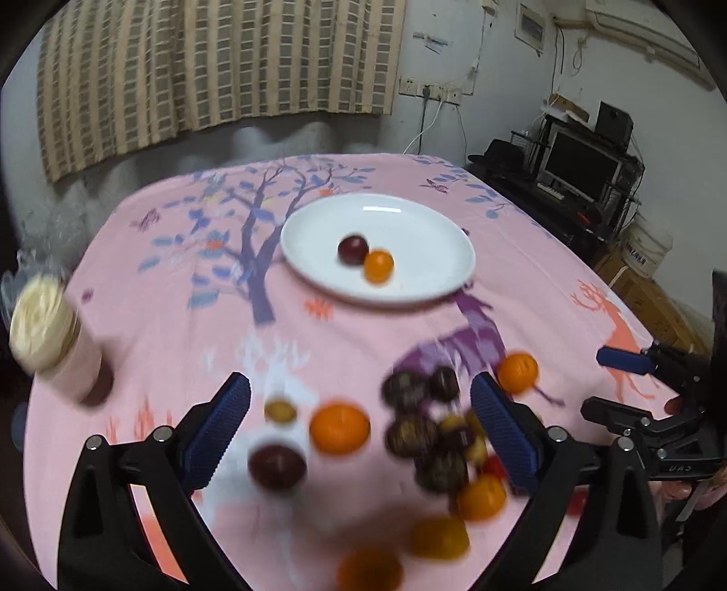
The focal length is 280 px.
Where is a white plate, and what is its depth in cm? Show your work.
Pixel: (432, 253)
Edge pixels: (281, 232), (474, 266)
Apparent size = sqrt((474 - 281)^2 + (266 - 232)^2) = 196 px
True size: about 25.0 cm
Distance from the camera = focal length * true size / apparent size = 280 * 25.0 / 196 = 35.7 cm
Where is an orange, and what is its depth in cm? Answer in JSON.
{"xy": [339, 425], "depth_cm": 17.7}
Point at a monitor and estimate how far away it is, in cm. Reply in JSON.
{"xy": [574, 162], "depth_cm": 102.1}
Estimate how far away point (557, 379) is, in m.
0.24
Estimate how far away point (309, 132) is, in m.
0.94
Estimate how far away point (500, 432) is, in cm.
7.9
